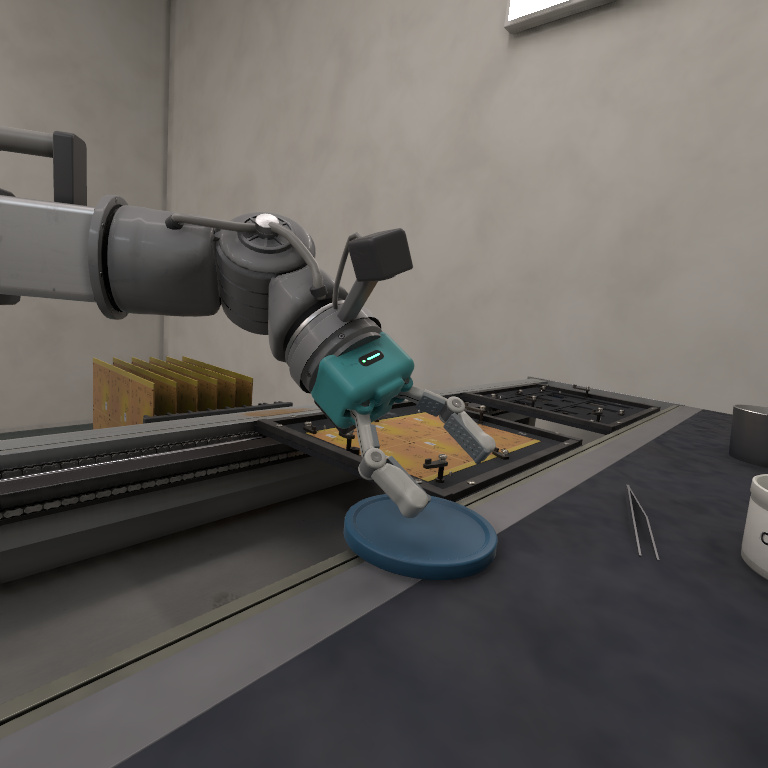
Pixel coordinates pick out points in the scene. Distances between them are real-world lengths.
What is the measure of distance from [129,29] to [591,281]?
8.814ft

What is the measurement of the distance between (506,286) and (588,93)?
1.634 ft

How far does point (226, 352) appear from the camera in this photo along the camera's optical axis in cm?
236.1

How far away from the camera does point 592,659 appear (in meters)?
0.20

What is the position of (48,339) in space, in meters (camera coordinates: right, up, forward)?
(-1.702, 0.226, 2.399)

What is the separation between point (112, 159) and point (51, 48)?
490 mm

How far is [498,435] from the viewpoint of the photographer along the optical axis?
23.31 inches

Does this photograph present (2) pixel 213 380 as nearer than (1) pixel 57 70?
Yes

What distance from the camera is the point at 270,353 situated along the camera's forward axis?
2113mm

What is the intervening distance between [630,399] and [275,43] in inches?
78.16

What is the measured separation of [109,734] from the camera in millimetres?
148

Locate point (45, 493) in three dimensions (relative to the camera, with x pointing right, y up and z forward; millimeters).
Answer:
(-279, -90, 390)

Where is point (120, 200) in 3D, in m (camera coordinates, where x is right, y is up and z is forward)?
(-0.178, 0.124, 0.320)

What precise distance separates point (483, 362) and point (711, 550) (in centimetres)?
110.2

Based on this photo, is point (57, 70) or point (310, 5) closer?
point (310, 5)

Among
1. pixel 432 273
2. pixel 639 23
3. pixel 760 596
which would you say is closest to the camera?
pixel 760 596

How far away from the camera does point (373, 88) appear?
1.62 m

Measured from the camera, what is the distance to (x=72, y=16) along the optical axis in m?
2.23

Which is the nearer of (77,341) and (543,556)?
(543,556)

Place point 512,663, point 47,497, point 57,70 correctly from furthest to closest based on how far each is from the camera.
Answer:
point 57,70 → point 47,497 → point 512,663

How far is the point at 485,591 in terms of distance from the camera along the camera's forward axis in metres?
0.24

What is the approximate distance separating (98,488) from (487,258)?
1194mm

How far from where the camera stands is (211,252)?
12.32 inches
